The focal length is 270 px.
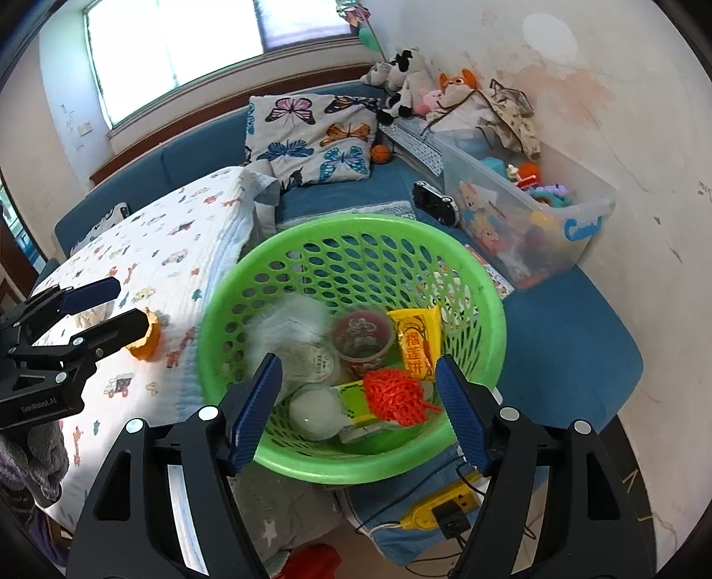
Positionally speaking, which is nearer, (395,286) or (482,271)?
(482,271)

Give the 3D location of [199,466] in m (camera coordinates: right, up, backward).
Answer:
(-0.040, -0.045, -0.049)

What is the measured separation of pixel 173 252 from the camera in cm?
34.0

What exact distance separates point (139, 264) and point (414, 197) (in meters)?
0.751

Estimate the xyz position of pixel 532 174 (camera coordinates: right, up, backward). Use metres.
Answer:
(0.477, 0.307, -0.593)

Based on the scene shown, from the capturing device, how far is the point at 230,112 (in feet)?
3.573

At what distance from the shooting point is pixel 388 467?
140mm

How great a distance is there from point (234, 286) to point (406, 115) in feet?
3.441

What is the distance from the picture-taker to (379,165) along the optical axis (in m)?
1.084

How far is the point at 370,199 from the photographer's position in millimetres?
904

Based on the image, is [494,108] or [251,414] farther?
[494,108]

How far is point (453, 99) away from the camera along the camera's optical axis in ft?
2.416

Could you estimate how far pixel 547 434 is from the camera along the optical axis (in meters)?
0.064

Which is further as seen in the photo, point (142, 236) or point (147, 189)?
point (147, 189)

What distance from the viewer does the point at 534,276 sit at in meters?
0.534

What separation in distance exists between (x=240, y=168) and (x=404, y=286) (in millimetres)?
443

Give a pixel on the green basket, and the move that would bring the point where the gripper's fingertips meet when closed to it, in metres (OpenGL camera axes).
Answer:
(486, 285), offset (0.108, 0.038, -0.088)

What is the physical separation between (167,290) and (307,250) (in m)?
0.188
